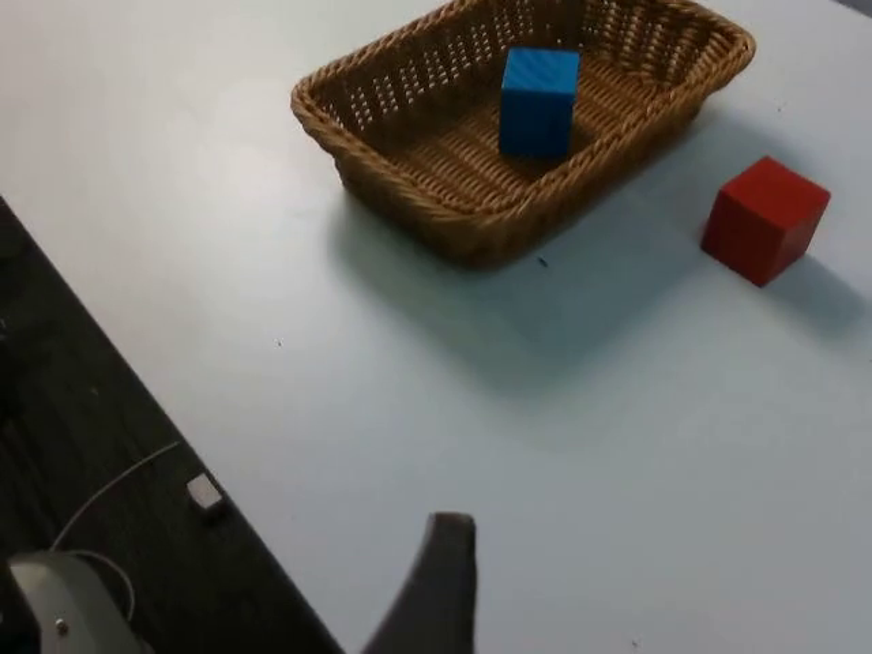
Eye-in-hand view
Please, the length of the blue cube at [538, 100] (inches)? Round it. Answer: 3 inches.
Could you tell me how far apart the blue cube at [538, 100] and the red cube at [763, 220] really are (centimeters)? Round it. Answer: I'd say 17 centimeters.
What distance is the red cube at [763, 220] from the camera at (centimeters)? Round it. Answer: 50 centimeters from the camera.
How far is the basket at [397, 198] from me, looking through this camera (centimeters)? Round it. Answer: Estimated at 50 centimeters.
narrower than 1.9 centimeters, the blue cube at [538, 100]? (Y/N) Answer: N
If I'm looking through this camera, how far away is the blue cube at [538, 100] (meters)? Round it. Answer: Somewhere near 0.56 meters.
